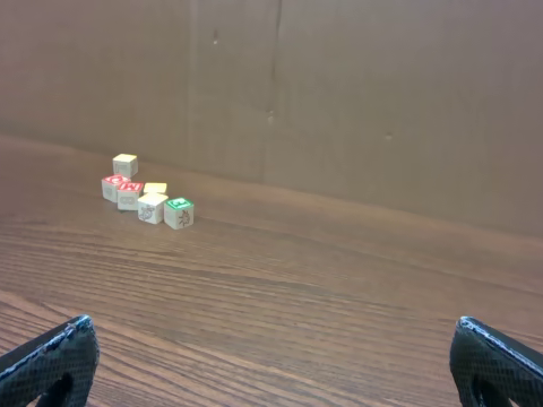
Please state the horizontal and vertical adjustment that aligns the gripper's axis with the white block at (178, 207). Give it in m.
The gripper should go 0.124 meters left and 0.133 meters down.
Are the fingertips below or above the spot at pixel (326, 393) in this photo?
The fingertips appear above the spot at pixel (326, 393) in the photo.
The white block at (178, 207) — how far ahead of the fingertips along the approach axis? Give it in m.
Something like 0.358 meters.
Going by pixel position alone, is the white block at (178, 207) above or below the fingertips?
In the frame, the white block at (178, 207) is above the fingertips.
